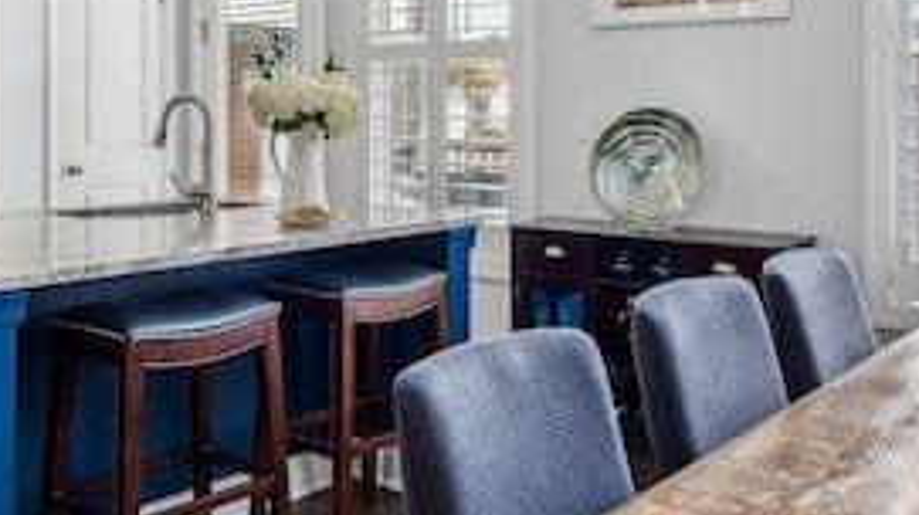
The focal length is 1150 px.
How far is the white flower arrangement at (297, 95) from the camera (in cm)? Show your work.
Endpoints: (246, 100), (361, 100)
True size ~ 31.7 cm
Size in the image = 361 - 246 = 115 px
Depth = focal length * true size / size in the image = 1150 * 31.7 / 115 = 317.0 cm
